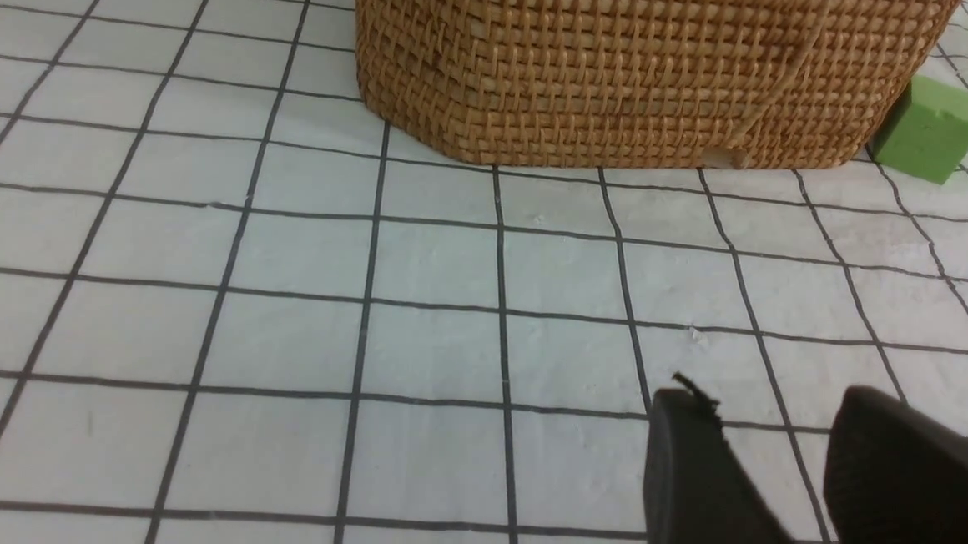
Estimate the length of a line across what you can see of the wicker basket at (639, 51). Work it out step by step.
Physical span: about 25.4 cm
Edges: (355, 56), (925, 56)
Span in pixels = 925 - 355 = 570 px
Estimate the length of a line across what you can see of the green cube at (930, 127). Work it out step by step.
Physical span: about 4.7 cm
Edges: (901, 171), (957, 89)
Span in pixels = sqrt((957 - 901)^2 + (171 - 89)^2) = 99 px
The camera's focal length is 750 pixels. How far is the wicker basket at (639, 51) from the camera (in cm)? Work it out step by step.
Depth = focal length * physical span / span in pixels = 750 * 25.4 / 570 = 33.4 cm
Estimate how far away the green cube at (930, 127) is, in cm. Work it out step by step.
Depth = focal length * physical span / span in pixels = 750 * 4.7 / 99 = 35.6 cm
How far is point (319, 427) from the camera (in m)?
0.231
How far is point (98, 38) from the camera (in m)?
0.358
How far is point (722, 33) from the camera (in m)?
0.305
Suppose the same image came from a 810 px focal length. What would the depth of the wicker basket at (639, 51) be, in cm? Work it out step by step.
Depth = focal length * physical span / span in pixels = 810 * 25.4 / 570 = 36.1 cm
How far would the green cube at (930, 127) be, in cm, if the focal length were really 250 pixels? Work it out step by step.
Depth = focal length * physical span / span in pixels = 250 * 4.7 / 99 = 11.9 cm
